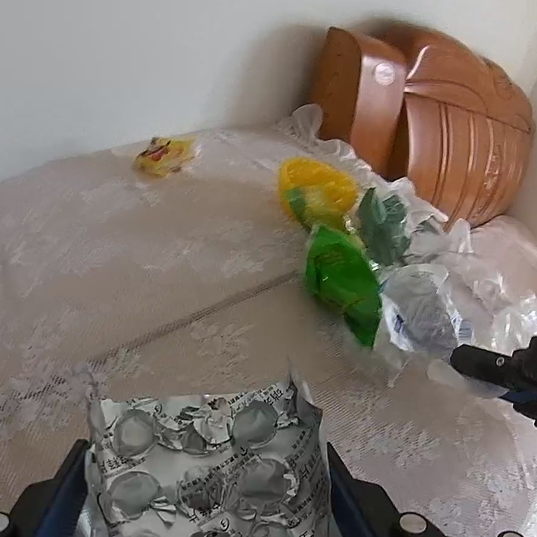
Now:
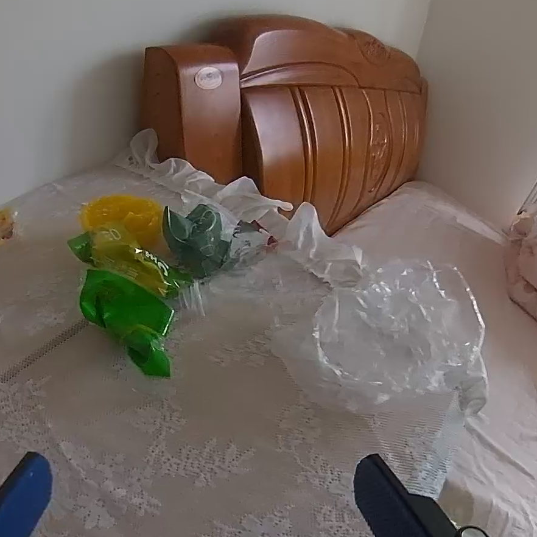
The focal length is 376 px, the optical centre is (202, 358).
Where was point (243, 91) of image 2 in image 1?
[405, 94]
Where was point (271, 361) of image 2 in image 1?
hidden
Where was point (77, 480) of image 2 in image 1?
hidden
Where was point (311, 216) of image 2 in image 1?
[466, 233]
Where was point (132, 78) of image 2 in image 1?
[307, 51]
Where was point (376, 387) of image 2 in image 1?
hidden
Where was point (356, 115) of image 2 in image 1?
[480, 143]
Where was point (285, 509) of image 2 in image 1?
[459, 498]
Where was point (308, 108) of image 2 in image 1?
[449, 126]
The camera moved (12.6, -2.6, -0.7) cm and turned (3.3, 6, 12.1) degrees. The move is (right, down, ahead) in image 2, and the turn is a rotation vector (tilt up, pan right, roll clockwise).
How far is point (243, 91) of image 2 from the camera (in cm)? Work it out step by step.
Match in image 1: (405, 94)
Lens distortion: too large to triangulate
Depth ≈ 50.4 cm
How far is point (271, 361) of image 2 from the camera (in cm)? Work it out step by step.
Match in image 1: hidden, so can't triangulate
Depth ≈ 30.9 cm
